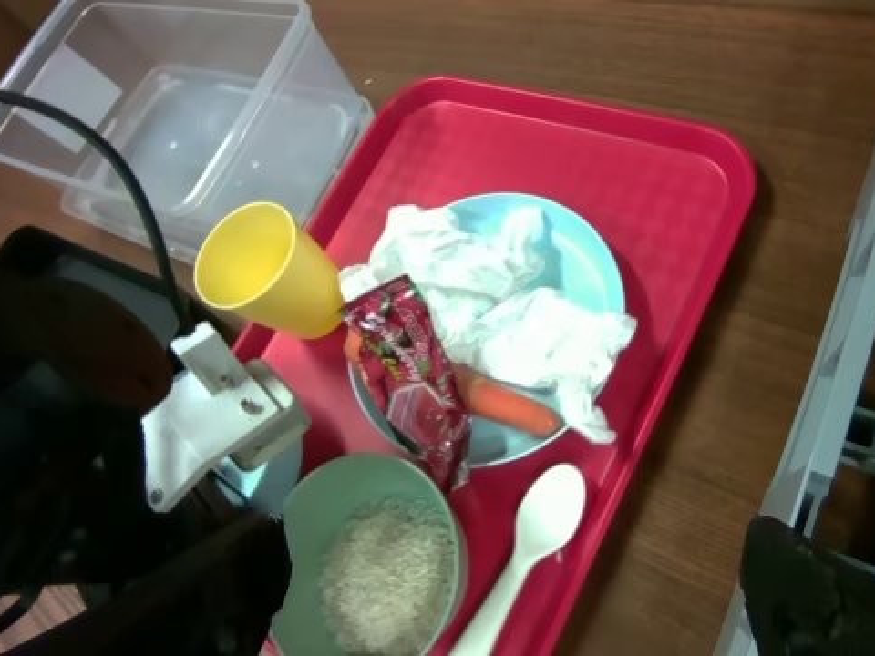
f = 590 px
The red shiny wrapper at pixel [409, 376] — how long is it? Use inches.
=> 4.8
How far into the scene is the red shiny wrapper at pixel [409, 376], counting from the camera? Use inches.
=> 13.8
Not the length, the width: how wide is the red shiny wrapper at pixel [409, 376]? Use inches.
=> 1.9
